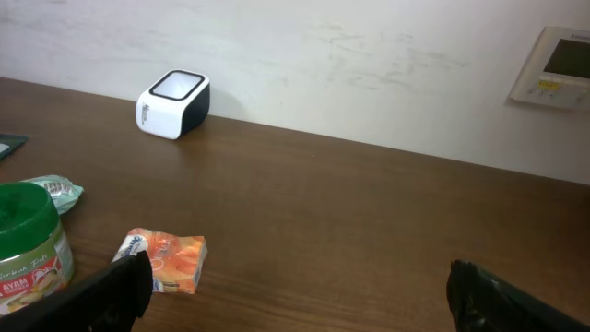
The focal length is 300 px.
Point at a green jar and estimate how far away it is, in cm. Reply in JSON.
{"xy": [35, 253], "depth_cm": 21.5}
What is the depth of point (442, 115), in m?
0.58
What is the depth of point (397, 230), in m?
0.39
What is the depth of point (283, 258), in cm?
32.3
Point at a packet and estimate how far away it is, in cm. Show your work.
Pixel: (177, 254)
Edge pixels: (155, 290), (163, 232)
Span in the image = sqrt((163 - 155)^2 + (290 - 232)^2) = 59 px
True span ≈ 5.3 cm
Depth = focal length * true span / span in the image = 300 * 5.3 / 59 = 26.9 cm
